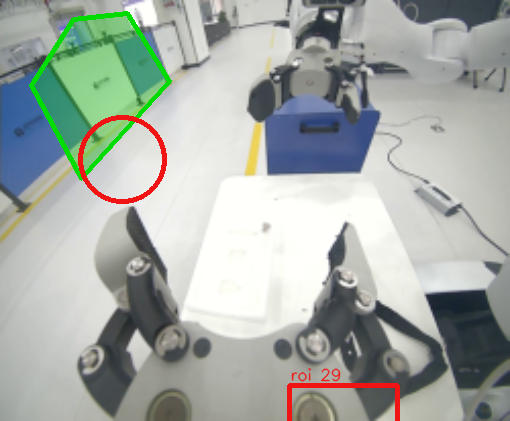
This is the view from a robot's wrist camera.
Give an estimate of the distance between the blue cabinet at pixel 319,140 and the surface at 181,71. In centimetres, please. About 636 cm.
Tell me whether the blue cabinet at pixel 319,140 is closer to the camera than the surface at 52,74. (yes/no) Yes.
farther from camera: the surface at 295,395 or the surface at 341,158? The surface at 341,158.
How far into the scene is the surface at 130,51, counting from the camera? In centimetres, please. About 342 cm.
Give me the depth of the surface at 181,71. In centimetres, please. About 535 cm.
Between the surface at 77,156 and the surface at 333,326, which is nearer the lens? The surface at 333,326.
